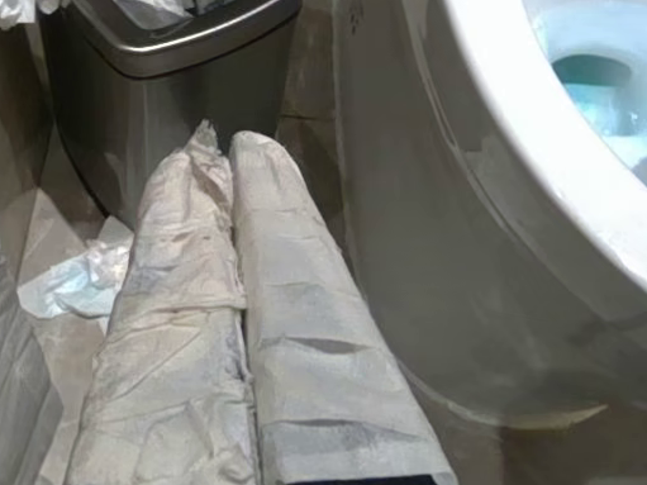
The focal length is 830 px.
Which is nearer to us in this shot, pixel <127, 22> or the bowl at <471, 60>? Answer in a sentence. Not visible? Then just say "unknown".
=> The nearer one is the bowl at <471, 60>.
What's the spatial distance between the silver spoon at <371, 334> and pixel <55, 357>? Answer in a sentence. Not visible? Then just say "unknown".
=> unknown
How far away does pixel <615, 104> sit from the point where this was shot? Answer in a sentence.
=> It's 28.8 in away.
